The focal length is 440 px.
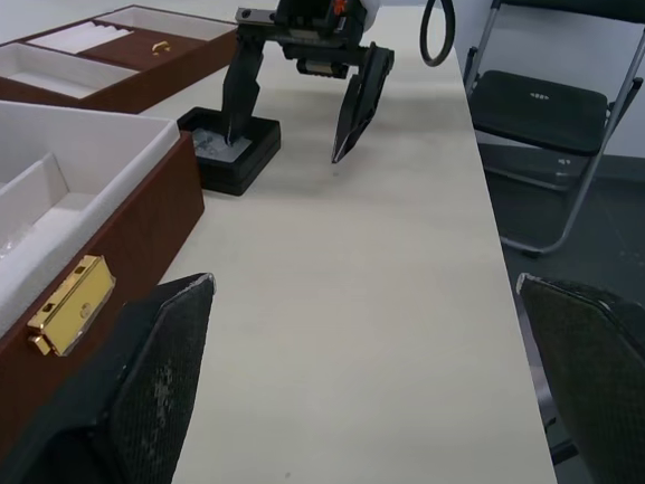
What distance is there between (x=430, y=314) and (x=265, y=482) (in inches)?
3.98

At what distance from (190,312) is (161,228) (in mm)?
133

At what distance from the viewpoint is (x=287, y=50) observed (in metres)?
0.29

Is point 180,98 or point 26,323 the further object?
point 180,98

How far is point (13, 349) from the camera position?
0.426 feet

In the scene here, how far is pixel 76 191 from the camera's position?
0.25 m

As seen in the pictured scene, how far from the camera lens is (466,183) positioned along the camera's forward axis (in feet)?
0.94

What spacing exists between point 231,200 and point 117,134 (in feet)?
0.24

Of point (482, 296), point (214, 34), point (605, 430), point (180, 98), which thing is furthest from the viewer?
point (214, 34)

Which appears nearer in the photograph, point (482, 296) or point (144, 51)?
point (482, 296)

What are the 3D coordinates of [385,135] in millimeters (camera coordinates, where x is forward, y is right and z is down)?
(332, 47, -80)

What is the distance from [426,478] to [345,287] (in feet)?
0.30

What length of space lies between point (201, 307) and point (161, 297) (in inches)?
0.56

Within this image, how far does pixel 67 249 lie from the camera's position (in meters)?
0.15

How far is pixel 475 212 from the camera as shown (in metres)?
0.26

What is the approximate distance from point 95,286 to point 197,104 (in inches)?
9.85

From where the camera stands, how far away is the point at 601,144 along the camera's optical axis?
1.06m

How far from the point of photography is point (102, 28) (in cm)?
43.7

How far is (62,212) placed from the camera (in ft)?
0.81

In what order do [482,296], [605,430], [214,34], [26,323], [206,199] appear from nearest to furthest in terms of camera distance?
[605,430], [26,323], [482,296], [206,199], [214,34]

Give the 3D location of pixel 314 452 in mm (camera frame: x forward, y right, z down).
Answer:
(155, -3, 74)

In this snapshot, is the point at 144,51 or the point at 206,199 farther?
the point at 144,51

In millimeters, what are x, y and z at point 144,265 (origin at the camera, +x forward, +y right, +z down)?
(195, -78, 10)
